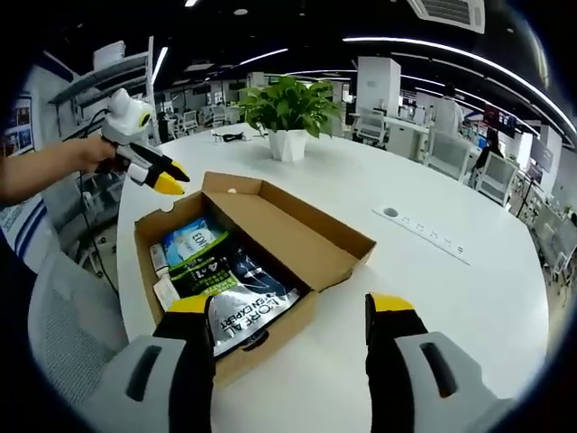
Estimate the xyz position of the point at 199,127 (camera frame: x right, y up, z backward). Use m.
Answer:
(-2.681, 2.589, -4.814)

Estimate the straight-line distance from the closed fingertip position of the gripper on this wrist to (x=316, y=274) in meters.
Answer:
0.084

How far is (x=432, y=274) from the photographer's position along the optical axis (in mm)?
273

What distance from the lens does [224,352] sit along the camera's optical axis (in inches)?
5.42

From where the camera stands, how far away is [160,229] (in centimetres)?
30.8

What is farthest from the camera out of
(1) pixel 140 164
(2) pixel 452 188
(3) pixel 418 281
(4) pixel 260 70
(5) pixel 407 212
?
(4) pixel 260 70

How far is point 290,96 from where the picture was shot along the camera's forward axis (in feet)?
1.880

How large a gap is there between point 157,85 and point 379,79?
23.419ft

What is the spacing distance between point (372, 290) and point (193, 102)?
24.694 ft

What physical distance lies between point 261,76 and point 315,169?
7.010 m

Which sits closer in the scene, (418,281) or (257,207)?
(418,281)

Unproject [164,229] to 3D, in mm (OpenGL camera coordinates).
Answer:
(-244, -30, -314)

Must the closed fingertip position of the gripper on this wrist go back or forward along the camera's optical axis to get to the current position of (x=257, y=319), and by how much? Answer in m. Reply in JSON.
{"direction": "forward", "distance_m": 0.043}

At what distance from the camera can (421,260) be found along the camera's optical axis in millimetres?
305

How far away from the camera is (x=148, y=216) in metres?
0.280

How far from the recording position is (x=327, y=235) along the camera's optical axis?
34.1 centimetres

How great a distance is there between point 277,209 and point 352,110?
5643mm

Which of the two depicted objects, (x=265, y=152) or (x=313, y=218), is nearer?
(x=313, y=218)

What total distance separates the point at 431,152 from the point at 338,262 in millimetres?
1948

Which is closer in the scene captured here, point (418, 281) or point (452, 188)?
point (418, 281)

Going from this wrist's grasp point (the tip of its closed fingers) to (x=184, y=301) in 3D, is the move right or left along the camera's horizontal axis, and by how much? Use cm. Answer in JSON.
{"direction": "left", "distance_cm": 7.2}

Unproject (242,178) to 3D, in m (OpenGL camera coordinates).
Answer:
(-0.105, 0.082, -0.416)

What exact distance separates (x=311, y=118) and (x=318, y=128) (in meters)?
0.082

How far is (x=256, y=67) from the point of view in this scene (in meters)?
5.294

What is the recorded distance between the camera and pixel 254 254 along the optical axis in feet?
0.834

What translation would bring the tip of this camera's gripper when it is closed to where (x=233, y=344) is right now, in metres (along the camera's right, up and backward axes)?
(-0.066, -0.069, -0.019)

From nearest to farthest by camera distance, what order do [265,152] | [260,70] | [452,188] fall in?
[452,188], [265,152], [260,70]
